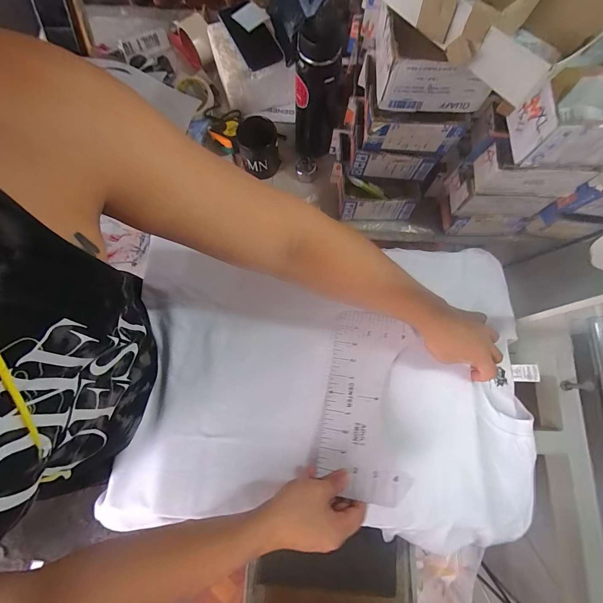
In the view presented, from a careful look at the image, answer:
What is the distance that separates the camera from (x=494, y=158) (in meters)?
0.498

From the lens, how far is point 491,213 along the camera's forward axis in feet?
2.025

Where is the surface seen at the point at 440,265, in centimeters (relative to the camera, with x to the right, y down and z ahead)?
(24.0, -6.2, 54.7)

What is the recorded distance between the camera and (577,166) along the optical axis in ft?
1.522

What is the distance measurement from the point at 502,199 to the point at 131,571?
0.737 meters

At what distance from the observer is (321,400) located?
0.478 m

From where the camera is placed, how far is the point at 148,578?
1.012 ft

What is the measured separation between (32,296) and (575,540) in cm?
100.9

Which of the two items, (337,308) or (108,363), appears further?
(337,308)

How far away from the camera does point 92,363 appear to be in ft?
1.019

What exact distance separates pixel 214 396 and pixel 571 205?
2.344 ft

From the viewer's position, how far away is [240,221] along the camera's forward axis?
28.0cm

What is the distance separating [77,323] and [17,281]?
5.3 centimetres

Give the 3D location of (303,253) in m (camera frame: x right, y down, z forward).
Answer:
(0.002, -0.049, 0.322)

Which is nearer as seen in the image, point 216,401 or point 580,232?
point 216,401

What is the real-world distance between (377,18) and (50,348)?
623mm

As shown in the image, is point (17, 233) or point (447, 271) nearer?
point (17, 233)

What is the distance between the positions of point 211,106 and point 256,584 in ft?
3.194

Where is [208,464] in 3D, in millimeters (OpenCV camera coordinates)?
(-134, 237, 458)

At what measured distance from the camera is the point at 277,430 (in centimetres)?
46.9

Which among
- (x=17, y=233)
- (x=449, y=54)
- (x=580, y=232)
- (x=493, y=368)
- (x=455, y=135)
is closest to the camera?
(x=17, y=233)

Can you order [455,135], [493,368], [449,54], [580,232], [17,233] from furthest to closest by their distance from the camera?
[580,232] → [455,135] → [493,368] → [449,54] → [17,233]

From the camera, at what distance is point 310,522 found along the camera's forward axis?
35.5 cm
